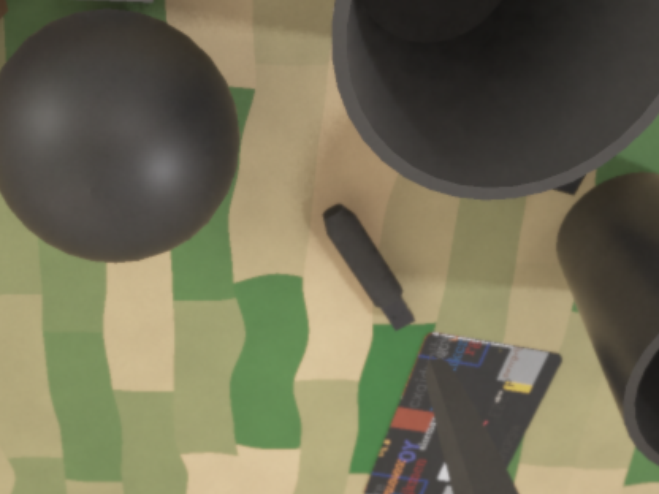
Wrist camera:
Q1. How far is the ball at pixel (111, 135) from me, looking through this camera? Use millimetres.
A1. 180 mm

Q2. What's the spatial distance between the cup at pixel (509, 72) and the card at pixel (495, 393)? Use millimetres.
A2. 142 mm

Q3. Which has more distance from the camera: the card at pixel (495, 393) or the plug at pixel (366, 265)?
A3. the card

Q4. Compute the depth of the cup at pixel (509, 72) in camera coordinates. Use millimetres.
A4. 215 mm

